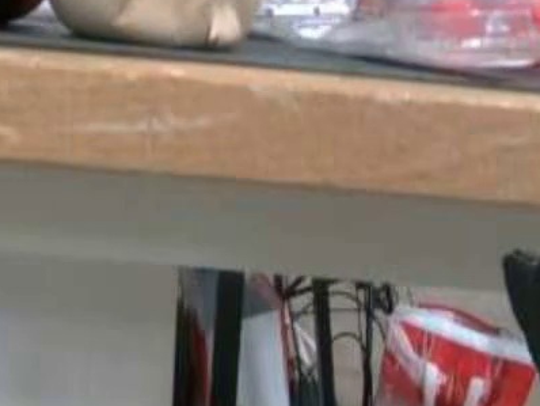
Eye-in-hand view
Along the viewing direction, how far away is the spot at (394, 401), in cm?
About 143.2 cm

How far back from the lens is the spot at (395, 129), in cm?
About 17.9 cm

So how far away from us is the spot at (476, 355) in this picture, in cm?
About 138.9 cm

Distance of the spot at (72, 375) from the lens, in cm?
About 84.8 cm

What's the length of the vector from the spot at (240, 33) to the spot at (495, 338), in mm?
About 1289 mm

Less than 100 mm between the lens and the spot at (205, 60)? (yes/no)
No

